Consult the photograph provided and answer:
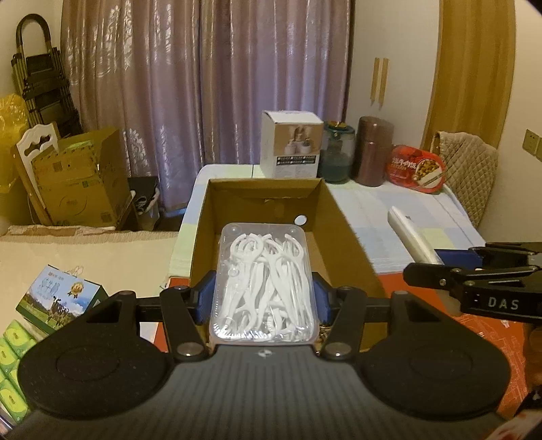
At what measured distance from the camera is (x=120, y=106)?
1.34 meters

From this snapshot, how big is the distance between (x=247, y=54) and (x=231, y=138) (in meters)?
0.54

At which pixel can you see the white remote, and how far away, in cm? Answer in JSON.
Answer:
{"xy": [410, 237], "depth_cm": 18.1}

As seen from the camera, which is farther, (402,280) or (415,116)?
(415,116)

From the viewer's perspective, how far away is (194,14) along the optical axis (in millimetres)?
1054

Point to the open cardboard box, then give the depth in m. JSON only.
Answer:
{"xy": [342, 216], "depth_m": 0.376}

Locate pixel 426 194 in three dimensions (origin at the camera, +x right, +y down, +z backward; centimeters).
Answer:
(52.3, -6.7, -69.7)

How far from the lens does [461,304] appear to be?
0.12 metres

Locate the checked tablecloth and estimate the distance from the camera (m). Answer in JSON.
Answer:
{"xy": [372, 216], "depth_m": 0.595}

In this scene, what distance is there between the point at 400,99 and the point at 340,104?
2.061 ft

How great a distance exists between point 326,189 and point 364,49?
3.705ft

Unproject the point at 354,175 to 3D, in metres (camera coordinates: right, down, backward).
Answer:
(0.273, -0.122, -0.734)

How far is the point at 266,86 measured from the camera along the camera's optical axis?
53.95 inches

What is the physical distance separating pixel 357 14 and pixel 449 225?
1.28 meters

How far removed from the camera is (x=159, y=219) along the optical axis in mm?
1746

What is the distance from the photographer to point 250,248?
0.15 m

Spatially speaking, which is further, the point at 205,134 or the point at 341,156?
the point at 205,134

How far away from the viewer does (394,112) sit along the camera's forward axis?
91.5 cm

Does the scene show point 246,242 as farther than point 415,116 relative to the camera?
No

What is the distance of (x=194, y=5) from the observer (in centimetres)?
101.7
